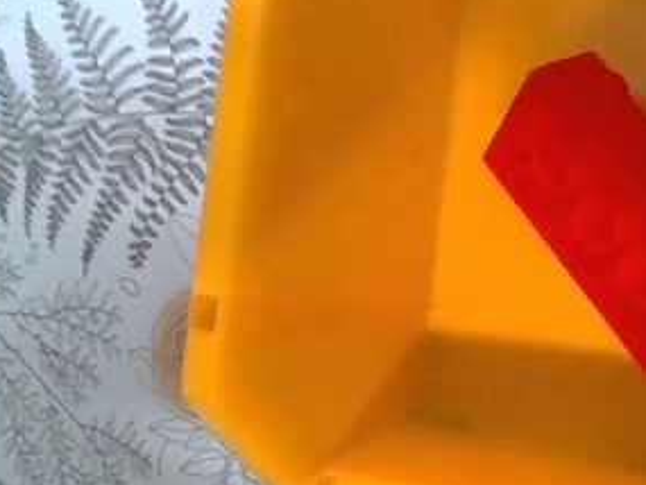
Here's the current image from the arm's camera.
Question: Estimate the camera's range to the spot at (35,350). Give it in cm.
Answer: Roughly 32.2 centimetres.

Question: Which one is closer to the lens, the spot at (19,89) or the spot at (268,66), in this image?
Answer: The spot at (268,66).

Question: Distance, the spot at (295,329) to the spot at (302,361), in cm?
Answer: Roughly 0.8 centimetres.

